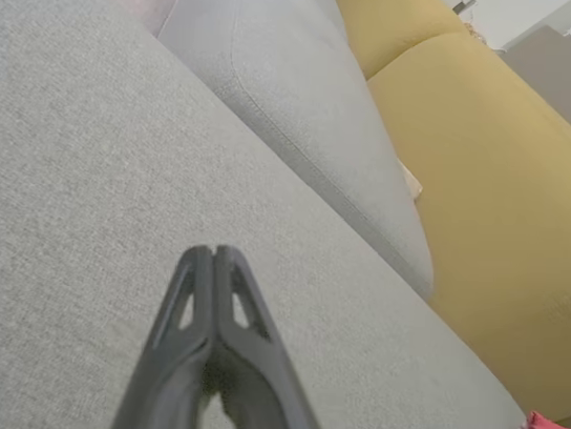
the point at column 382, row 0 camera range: 84.6 in
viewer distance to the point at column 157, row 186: 10.9 in
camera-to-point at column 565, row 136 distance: 43.6 in
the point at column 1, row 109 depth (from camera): 8.4 in
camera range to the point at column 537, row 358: 35.1 in
